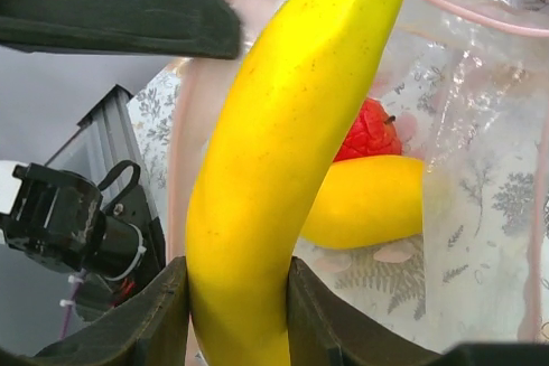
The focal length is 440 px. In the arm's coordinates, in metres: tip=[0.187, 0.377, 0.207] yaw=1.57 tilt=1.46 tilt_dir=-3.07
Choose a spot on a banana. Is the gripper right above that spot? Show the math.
Banana: pixel (304, 78)
Spot straight below the gripper: (239, 268)
Error right in the picture: about 0.052 m
Error up in the picture: about 0.014 m
Picture right, in the arm's axes = (cos(yaw), sin(yaw)) = (cos(1.57), sin(1.57)) = (0.001, 1.000)
Picture up, in the arm's axes = (-sin(yaw), cos(yaw)) = (-1.000, 0.001)
Move = error right * picture right + error up * picture up = 0.052 * (0.001, 1.000) + 0.014 * (-1.000, 0.001) = (-0.014, 0.052) m
Target = tip + move = (0.187, 0.377) + (-0.014, 0.052) = (0.173, 0.429) m
Distance to move = sqrt((-0.014)^2 + 0.052^2) = 0.054 m
Lined up (within 0.02 m)? 0.054 >= 0.02, so no
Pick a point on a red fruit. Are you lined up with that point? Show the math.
Red fruit: pixel (371, 137)
Spot straight below the gripper: (239, 268)
Error right in the picture: about 0.022 m
Error up in the picture: about 0.137 m
Picture right, in the arm's axes = (cos(yaw), sin(yaw)) = (cos(1.57), sin(1.57)) = (0.001, 1.000)
Picture up, in the arm's axes = (-sin(yaw), cos(yaw)) = (-1.000, 0.001)
Move = error right * picture right + error up * picture up = 0.022 * (0.001, 1.000) + 0.137 * (-1.000, 0.001) = (-0.137, 0.022) m
Target = tip + move = (0.187, 0.377) + (-0.137, 0.022) = (0.050, 0.399) m
Distance to move = sqrt((-0.137)^2 + 0.022^2) = 0.139 m
Lined up (within 0.02 m)? 0.139 >= 0.02, so no
